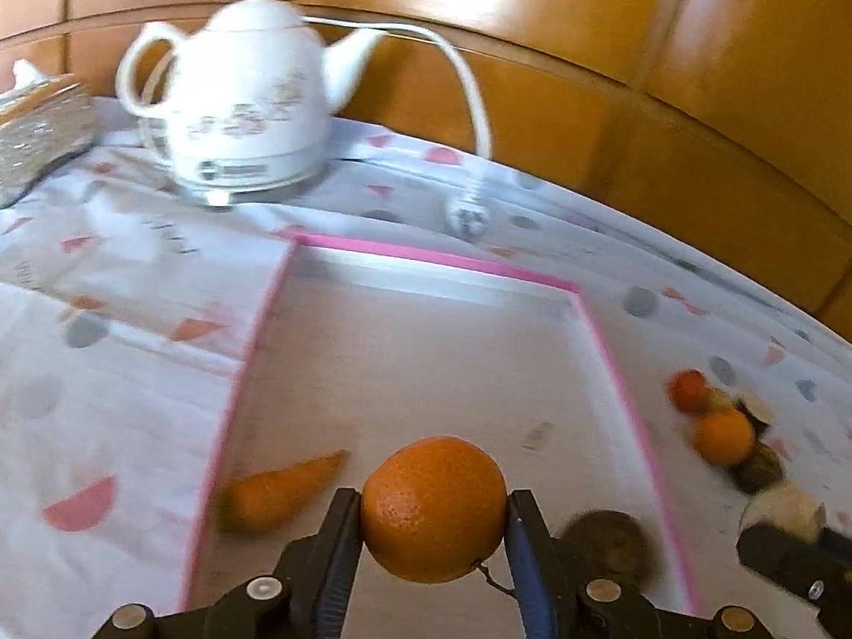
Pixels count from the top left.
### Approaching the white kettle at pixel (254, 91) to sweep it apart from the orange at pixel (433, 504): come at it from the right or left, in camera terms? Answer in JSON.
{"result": "right"}

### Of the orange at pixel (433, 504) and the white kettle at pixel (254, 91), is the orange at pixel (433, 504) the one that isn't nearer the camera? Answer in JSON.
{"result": "no"}

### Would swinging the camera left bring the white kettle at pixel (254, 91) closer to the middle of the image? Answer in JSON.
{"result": "yes"}

